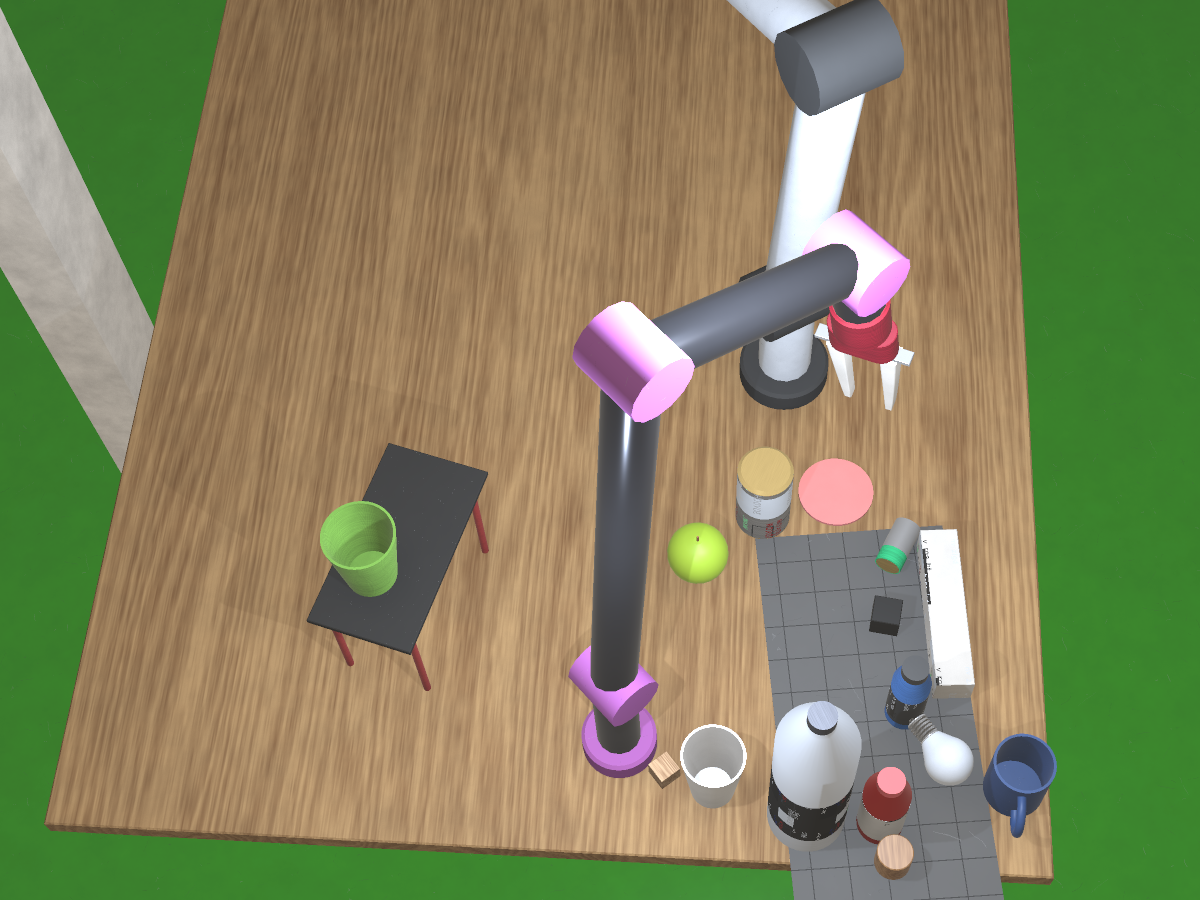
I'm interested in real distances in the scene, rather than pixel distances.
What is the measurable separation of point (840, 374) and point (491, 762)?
629 mm

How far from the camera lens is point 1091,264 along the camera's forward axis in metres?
3.386

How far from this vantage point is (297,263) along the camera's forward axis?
96.13 inches

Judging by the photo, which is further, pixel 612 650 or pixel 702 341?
pixel 612 650

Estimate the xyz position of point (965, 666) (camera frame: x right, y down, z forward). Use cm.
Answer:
(41.9, 24.8, 207.2)

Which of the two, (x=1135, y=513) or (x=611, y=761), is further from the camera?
(x=1135, y=513)

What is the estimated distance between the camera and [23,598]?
3.152m

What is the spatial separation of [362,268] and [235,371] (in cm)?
22.2

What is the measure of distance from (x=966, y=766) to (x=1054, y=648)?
106.7 cm

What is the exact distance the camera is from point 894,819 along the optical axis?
6.369 feet

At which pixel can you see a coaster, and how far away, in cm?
(835,492), 223.2 cm

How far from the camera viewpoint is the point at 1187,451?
3.186 meters

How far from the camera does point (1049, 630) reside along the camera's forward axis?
9.956ft

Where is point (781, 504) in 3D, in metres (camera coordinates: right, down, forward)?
(0.214, 0.064, 2.136)

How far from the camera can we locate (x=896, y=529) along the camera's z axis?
2.173 m

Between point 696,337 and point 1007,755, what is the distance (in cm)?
83.5

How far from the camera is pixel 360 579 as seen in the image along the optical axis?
195.1 centimetres

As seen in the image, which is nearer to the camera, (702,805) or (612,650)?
(612,650)

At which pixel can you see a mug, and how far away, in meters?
(1019,778), 2.045 meters
